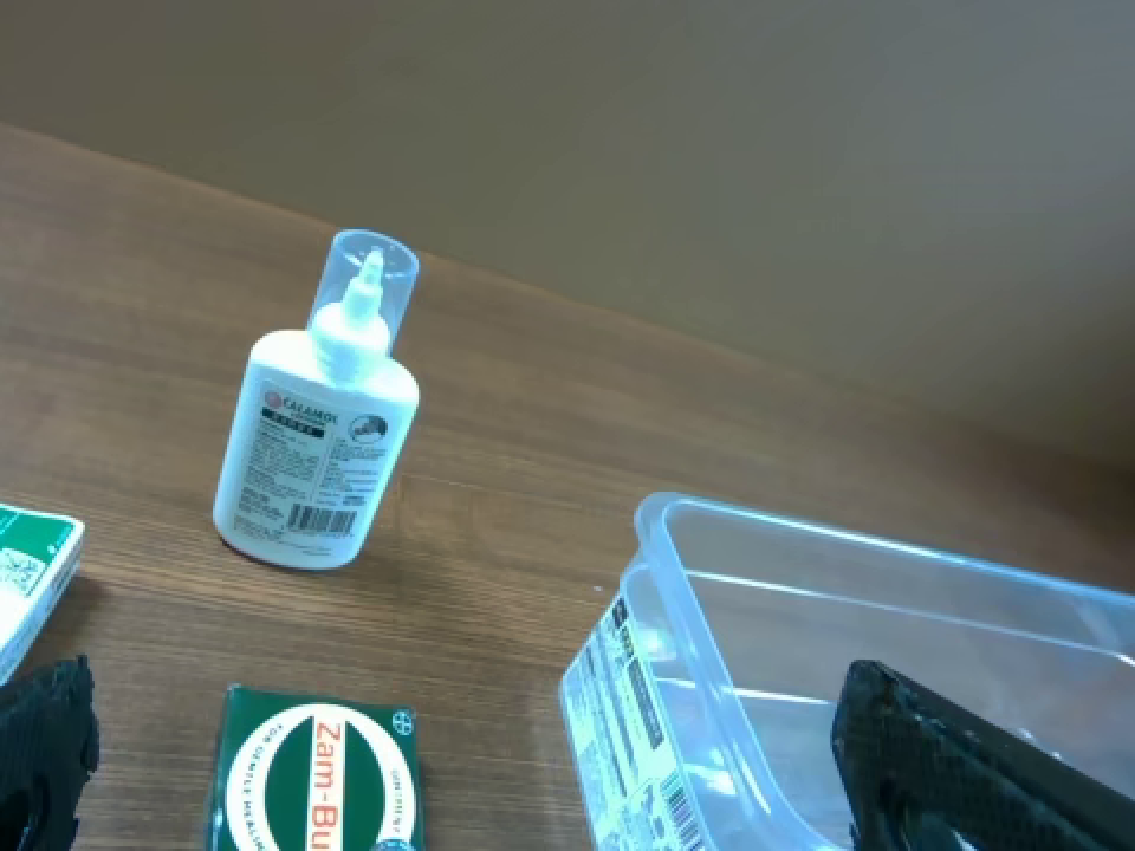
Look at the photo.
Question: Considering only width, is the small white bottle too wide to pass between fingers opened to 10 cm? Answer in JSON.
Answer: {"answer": false}

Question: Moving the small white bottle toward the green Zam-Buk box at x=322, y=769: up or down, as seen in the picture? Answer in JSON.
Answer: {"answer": "down"}

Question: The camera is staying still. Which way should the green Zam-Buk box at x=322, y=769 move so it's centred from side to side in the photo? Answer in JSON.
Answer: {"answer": "right"}

